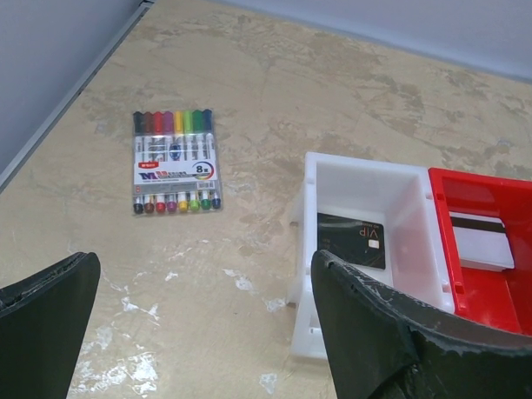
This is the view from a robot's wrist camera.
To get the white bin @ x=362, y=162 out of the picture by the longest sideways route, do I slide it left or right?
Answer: left
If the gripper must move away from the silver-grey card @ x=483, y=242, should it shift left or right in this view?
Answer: left
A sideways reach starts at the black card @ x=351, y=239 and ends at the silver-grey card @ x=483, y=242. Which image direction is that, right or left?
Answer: right
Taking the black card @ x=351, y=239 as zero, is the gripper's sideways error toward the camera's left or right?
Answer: left
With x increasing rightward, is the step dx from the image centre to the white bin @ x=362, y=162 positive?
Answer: yes
